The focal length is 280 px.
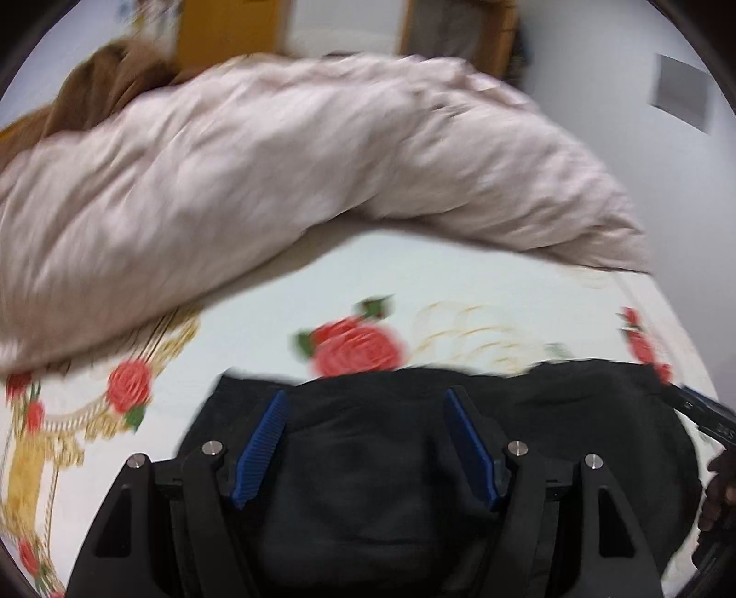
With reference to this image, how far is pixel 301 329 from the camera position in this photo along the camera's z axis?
284mm

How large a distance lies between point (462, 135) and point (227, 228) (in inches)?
13.48

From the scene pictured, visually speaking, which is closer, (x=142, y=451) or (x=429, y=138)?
(x=142, y=451)

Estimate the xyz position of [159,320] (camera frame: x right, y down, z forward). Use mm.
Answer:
(-237, 6, 265)

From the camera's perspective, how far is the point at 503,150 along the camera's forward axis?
1.109 ft

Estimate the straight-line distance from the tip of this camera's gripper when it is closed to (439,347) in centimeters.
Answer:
17.5

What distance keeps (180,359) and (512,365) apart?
1.155 feet

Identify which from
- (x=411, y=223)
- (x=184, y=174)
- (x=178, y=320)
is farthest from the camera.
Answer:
(x=411, y=223)

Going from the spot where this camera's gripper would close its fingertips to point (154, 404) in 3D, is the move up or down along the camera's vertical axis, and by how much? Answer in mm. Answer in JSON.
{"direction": "down", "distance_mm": 48}

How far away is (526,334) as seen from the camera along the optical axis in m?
0.316

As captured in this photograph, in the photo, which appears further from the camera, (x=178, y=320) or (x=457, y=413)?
(x=178, y=320)

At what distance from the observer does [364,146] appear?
316 millimetres

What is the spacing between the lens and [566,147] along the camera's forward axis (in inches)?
14.33

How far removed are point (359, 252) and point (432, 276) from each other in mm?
106

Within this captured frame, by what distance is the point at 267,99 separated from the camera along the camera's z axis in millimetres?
250

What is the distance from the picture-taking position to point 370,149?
0.329 m

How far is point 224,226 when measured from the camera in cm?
24.5

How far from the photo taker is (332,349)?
272 millimetres

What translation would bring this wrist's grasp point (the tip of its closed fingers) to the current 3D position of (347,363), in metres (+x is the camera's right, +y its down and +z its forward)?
(-0.016, 0.010, 0.134)

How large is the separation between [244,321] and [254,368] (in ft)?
0.198

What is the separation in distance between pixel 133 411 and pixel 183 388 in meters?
0.063

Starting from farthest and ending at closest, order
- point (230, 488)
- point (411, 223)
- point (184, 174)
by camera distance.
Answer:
point (411, 223) → point (184, 174) → point (230, 488)

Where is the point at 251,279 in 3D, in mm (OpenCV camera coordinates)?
(-138, -44, 324)

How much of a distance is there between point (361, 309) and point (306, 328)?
64mm

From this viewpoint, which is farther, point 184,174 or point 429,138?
point 429,138

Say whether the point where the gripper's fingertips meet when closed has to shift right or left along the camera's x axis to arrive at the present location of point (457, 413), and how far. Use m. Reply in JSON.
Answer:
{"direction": "right", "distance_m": 0.036}

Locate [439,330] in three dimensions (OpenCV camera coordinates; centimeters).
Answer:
(8.2, 1.7, 30.3)
